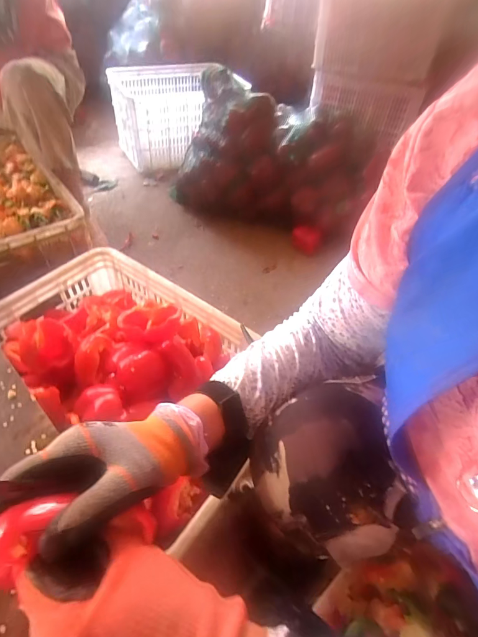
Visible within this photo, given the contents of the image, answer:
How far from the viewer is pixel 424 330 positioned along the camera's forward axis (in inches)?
8.37

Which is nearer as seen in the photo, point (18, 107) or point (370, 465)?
point (370, 465)

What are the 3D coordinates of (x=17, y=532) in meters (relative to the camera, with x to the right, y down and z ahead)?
(-0.137, 0.132, 0.215)

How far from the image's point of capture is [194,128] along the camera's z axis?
149.2cm

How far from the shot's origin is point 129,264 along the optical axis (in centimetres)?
71.8

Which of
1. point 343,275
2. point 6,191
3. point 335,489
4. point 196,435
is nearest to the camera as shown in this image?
point 335,489

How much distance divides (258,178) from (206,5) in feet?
3.85

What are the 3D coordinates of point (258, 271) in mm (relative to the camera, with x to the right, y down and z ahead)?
(63, -151, 1146)

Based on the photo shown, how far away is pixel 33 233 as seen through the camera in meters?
0.77

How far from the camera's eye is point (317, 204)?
116.6cm

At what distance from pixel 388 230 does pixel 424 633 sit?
391 millimetres

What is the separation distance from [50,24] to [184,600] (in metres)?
1.31

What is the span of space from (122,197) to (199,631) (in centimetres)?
139.8

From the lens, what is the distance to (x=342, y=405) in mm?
306

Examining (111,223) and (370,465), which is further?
(111,223)

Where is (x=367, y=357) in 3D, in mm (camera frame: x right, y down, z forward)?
(136, 41, 375)

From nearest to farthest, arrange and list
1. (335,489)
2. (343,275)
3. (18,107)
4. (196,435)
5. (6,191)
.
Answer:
(335,489), (196,435), (343,275), (18,107), (6,191)

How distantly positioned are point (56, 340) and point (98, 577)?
42.3cm

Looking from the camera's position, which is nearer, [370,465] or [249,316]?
[370,465]

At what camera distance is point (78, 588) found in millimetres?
200

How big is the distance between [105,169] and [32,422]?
128.9 centimetres

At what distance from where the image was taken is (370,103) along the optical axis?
1883 mm

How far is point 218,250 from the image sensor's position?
1.23 meters
